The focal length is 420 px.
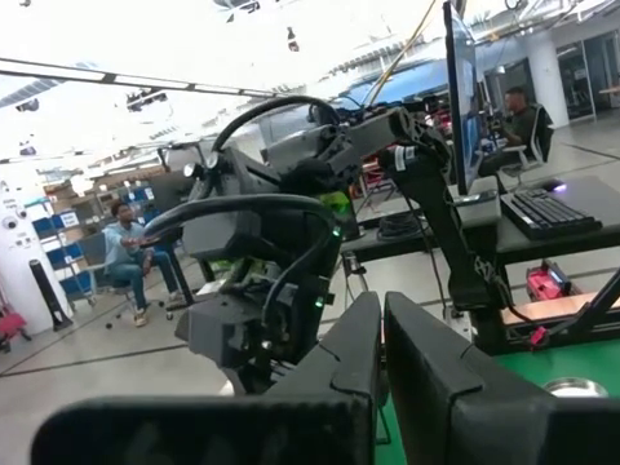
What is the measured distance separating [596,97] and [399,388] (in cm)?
551.1

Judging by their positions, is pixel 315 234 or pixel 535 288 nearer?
pixel 315 234

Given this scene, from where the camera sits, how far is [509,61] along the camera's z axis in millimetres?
4399

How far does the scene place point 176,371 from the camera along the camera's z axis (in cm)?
310.9

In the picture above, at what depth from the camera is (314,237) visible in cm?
31.5

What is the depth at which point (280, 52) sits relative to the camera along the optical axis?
4912 mm

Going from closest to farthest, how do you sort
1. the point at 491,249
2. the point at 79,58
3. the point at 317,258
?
the point at 317,258
the point at 491,249
the point at 79,58

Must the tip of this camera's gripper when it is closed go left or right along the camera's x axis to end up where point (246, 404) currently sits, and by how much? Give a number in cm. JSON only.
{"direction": "left", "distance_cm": 2.4}

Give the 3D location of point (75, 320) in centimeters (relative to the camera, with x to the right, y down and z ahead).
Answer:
(-282.4, 107.2, 526.0)

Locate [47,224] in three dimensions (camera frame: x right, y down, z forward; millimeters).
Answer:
(-3071, -97, 5136)

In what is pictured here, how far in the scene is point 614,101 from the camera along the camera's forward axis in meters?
4.311

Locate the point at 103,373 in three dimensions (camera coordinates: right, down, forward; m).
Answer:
(-1.649, 1.139, 3.475)

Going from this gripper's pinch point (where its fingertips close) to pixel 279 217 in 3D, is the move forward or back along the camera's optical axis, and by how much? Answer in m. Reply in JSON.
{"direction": "forward", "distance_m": 0.186}

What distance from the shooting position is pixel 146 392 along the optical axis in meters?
2.933

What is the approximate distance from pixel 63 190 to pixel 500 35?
531.0 centimetres

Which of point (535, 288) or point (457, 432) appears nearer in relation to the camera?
point (457, 432)

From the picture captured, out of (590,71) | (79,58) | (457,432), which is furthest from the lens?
(590,71)

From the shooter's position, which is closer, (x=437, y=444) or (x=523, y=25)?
(x=437, y=444)

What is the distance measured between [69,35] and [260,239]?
165.13 inches

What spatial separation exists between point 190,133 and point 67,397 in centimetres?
322.7

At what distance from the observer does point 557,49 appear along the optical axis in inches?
170.84

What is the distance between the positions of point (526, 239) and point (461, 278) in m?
0.455

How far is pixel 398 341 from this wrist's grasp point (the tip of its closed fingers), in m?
0.025

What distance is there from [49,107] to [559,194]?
17.725 ft

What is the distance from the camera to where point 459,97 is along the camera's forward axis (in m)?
0.880

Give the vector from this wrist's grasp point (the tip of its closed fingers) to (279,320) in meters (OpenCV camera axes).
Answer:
(-0.040, 0.044, 0.197)

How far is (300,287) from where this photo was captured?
0.310m
